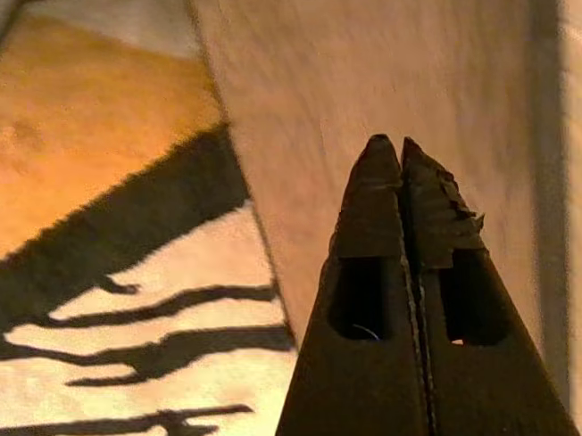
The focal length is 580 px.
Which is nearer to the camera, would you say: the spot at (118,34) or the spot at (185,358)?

the spot at (118,34)

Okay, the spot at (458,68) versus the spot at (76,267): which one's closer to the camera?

the spot at (458,68)

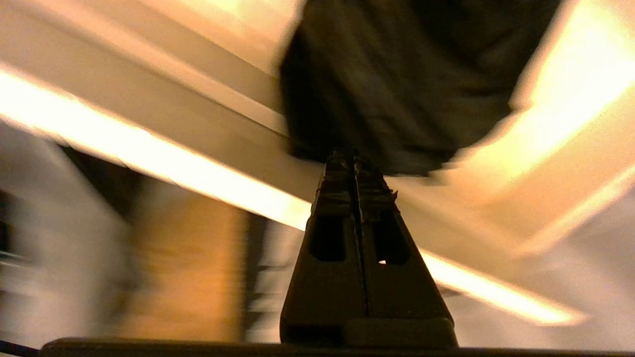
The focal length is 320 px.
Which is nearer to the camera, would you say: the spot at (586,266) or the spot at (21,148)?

the spot at (21,148)

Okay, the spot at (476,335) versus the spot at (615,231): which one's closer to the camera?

the spot at (615,231)

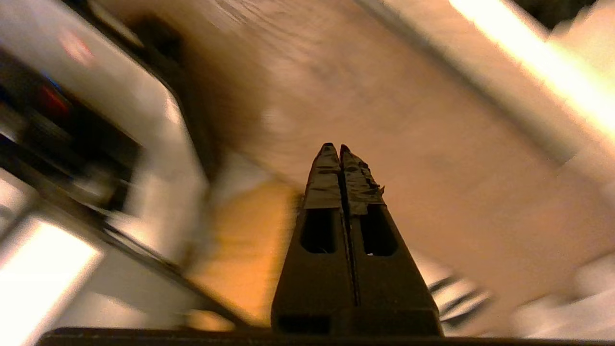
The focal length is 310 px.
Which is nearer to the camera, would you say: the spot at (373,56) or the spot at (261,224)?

the spot at (373,56)

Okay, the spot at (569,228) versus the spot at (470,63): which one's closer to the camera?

the spot at (470,63)

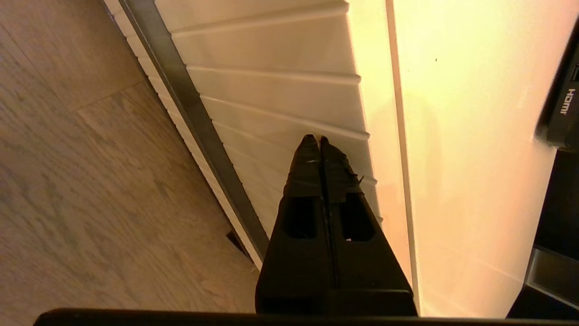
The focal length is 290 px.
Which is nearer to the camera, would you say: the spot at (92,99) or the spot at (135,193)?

the spot at (92,99)

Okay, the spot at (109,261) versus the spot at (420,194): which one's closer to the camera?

the spot at (420,194)

